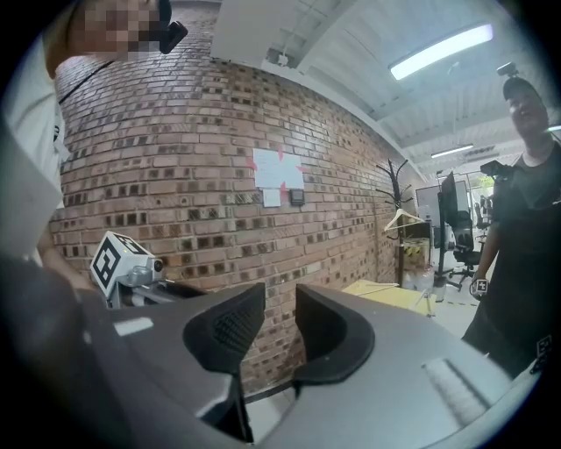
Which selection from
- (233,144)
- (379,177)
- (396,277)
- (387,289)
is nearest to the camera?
(233,144)

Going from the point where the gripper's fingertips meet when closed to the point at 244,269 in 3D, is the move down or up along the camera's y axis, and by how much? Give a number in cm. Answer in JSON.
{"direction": "down", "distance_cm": 17.8}

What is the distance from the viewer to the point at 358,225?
3.273 ft

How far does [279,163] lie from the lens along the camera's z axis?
2.291ft

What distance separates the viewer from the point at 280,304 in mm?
645

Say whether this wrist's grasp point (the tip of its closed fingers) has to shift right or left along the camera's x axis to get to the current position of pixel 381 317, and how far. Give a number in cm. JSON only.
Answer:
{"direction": "right", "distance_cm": 5.6}

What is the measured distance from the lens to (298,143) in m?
0.773

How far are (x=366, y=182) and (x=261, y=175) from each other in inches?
41.42

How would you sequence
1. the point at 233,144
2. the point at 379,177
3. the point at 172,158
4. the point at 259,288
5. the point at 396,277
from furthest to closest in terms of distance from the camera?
the point at 396,277 → the point at 379,177 → the point at 233,144 → the point at 172,158 → the point at 259,288

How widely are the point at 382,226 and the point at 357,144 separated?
908 millimetres

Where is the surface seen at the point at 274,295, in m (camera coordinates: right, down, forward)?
(-0.031, 0.399, 0.636)

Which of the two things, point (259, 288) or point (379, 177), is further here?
point (379, 177)

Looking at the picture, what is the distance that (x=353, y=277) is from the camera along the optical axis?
3.084ft

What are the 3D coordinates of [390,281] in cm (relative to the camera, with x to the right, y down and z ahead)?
(143.3, 81.2, 134.0)

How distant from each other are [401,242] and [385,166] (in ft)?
3.689

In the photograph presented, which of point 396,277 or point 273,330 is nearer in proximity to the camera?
point 273,330

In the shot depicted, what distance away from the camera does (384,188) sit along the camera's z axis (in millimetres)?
1328

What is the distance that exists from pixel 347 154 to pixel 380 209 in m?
0.708

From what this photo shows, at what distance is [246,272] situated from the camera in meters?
0.584

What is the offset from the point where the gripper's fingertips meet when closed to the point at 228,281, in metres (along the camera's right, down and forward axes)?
(-0.229, 0.223, 0.436)

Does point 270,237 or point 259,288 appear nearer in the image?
point 259,288

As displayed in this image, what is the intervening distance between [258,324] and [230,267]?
0.522 metres

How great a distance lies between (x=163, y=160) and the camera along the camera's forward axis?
441mm

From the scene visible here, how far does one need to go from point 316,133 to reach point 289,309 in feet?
3.873

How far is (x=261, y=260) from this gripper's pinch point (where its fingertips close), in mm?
540

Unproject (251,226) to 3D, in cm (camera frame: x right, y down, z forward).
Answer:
(-13.9, 3.2, 60.9)

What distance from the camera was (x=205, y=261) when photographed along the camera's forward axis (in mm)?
507
